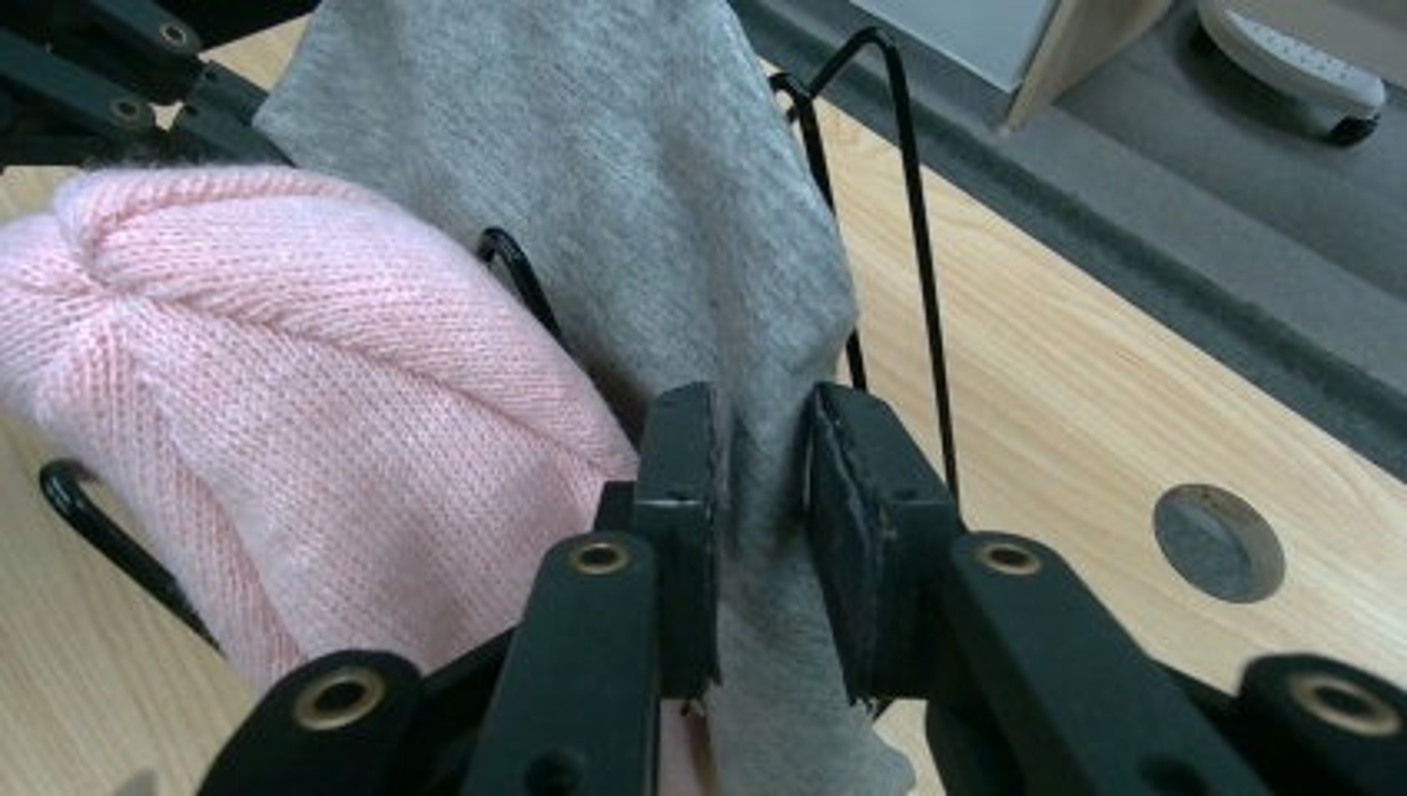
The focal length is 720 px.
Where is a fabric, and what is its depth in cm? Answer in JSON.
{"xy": [350, 436], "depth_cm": 9.1}
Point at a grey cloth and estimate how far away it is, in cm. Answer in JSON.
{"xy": [565, 121], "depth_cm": 12.1}
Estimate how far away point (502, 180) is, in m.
0.142
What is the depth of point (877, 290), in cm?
34.3
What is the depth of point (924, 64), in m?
1.381
